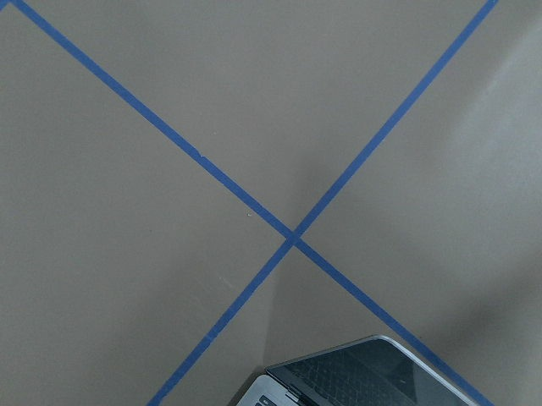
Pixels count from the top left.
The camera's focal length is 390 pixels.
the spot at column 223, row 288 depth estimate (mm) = 416
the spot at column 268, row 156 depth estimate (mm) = 427
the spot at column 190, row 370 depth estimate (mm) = 410
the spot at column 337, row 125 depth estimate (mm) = 434
